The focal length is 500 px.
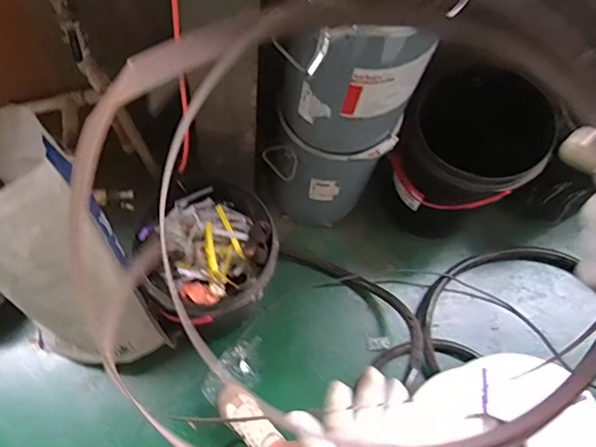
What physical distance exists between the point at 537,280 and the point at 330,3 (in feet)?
4.449

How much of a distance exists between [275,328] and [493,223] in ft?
2.362

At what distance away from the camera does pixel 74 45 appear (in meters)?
1.110

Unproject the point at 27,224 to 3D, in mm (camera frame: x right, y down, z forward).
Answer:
(-521, 2, 908)

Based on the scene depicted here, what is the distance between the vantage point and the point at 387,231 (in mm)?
1594

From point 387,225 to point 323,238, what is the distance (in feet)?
0.637

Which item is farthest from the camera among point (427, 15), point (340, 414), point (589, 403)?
point (589, 403)

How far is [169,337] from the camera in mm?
1299

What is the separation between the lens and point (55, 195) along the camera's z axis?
90.4cm

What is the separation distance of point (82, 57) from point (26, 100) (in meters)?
0.341

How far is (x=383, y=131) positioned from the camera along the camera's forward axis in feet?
4.137

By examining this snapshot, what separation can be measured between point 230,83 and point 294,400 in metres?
0.825

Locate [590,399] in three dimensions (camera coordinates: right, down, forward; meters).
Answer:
(0.710, 0.448, 1.332)

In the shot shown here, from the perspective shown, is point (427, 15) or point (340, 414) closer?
point (427, 15)

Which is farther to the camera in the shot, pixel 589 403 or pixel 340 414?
pixel 589 403

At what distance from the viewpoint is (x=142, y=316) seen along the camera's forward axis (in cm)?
120.7

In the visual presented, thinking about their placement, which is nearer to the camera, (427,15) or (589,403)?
(427,15)

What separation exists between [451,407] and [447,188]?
535 mm

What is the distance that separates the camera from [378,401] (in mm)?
529

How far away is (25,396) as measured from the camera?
128.3 centimetres

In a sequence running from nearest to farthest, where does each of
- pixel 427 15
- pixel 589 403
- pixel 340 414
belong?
pixel 427 15 → pixel 340 414 → pixel 589 403

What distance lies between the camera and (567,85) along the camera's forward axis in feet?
1.371

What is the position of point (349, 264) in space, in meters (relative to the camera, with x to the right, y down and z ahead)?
(0.146, 0.135, 1.573)
